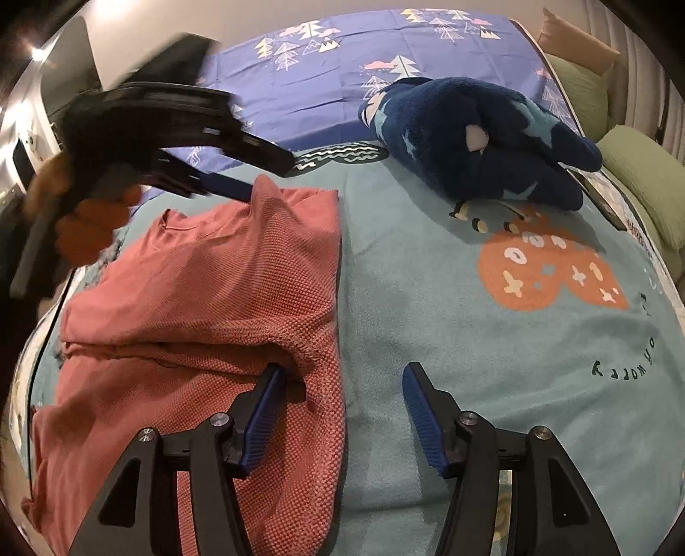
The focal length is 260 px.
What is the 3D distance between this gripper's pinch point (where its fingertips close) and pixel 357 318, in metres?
0.031

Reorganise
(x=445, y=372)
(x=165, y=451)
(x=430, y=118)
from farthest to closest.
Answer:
(x=430, y=118)
(x=445, y=372)
(x=165, y=451)

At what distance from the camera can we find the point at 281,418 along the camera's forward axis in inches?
4.37

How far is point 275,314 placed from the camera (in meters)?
0.135

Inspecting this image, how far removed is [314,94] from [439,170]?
2.006 feet

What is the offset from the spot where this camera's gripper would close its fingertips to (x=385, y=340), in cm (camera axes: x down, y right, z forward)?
(-1.5, 2.0, 0.5)

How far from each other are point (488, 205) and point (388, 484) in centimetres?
21.6

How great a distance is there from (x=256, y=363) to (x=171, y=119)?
137mm

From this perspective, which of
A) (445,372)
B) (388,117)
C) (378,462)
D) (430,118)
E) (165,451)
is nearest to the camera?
(165,451)

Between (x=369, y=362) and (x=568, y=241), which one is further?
(x=568, y=241)

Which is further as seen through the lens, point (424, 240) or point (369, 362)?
point (424, 240)

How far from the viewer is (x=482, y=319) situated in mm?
132

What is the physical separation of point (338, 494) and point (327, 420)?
0.034 meters

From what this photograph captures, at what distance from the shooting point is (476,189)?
18.2cm

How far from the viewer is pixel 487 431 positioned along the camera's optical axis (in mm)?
68

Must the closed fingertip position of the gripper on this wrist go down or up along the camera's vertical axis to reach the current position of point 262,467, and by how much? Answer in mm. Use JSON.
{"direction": "down", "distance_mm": 38}

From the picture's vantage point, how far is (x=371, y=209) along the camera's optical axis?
20.8 cm

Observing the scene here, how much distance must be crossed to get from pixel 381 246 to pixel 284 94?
738 millimetres

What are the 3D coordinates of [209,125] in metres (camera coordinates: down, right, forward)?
(-0.089, -0.069, 0.101)

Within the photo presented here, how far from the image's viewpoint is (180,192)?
18.5cm

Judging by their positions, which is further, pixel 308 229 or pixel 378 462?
pixel 308 229

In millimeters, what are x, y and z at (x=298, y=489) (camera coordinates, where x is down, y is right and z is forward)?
(77, -19, 86)

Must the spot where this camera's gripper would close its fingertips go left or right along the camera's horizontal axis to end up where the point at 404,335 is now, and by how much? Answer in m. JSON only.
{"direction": "right", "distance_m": 0.030}

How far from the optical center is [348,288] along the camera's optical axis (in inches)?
6.28

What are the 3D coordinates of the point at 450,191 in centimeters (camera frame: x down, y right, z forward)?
(-8.8, 8.6, 19.1)

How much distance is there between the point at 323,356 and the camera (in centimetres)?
12.0

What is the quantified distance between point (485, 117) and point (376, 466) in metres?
0.229
